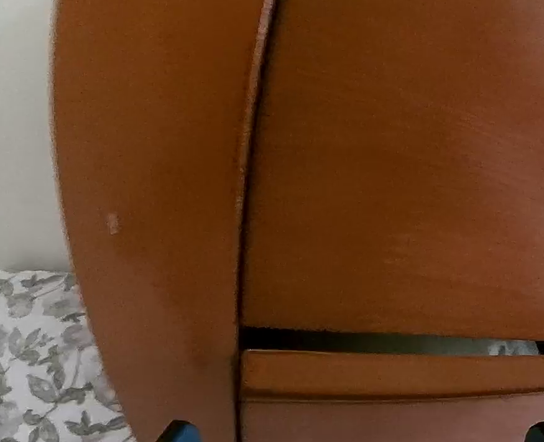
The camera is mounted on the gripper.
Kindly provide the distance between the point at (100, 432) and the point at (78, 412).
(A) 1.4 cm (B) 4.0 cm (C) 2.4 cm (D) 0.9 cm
B
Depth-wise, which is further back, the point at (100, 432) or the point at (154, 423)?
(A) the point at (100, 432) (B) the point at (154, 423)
A
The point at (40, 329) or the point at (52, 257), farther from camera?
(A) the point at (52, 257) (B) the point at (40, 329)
A
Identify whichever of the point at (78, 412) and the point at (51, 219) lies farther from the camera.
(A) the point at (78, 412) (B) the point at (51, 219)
B
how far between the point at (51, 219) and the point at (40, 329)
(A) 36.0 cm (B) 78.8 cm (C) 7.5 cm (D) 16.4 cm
D
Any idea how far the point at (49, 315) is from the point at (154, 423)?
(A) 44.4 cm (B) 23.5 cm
A
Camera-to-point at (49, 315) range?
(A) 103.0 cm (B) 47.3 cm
B
